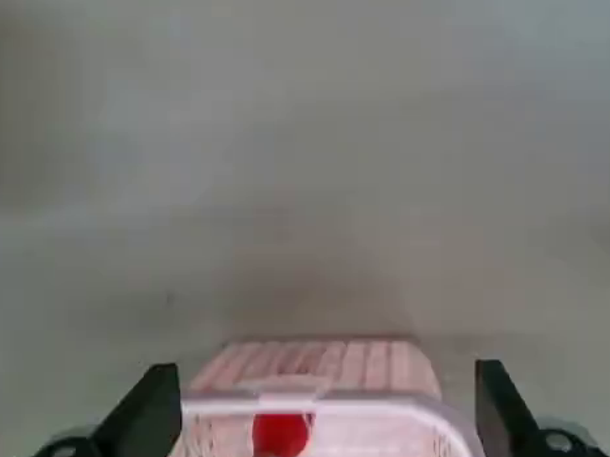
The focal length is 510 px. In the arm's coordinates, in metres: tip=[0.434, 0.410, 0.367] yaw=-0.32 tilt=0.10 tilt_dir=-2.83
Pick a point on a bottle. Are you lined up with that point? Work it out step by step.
Bottle: pixel (277, 451)
Going straight down, the gripper lands at: (382, 178)
Offset right in the picture ≈ -0.081 m
Offset up in the picture ≈ -0.209 m
Picture right, in the arm's axes = (cos(yaw), sin(yaw)) = (cos(-0.32), sin(-0.32)) = (0.949, -0.315)
Picture up, in the arm's axes = (-sin(yaw), cos(yaw)) = (0.315, 0.949)
Move = offset right × picture right + offset up × picture up = -0.081 × (0.949, -0.315) + (-0.209) × (0.315, 0.949) = (-0.143, -0.173) m
Target = tip + move = (0.434, 0.410) + (-0.143, -0.173) = (0.291, 0.237) m
Length of the move = √((-0.143)² + (-0.173)²) = 0.224 m
Lined up (within 0.02 m)? 0.224 ≥ 0.02, so no
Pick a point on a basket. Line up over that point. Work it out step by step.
Basket: pixel (332, 368)
Going straight down, the gripper lands at: (382, 178)
Offset right in the picture ≈ -0.042 m
Offset up in the picture ≈ -0.162 m
Picture right, in the arm's axes = (cos(yaw), sin(yaw)) = (cos(-0.32), sin(-0.32)) = (0.949, -0.315)
Picture up, in the arm's axes = (-sin(yaw), cos(yaw)) = (0.315, 0.949)
Move = offset right × picture right + offset up × picture up = -0.042 × (0.949, -0.315) + (-0.162) × (0.315, 0.949) = (-0.091, -0.141) m
Target = tip + move = (0.434, 0.410) + (-0.091, -0.141) = (0.343, 0.269) m
Length of the move = √((-0.091)² + (-0.141)²) = 0.168 m
Already lined up (within 0.02 m)? 0.168 ≥ 0.02, so no
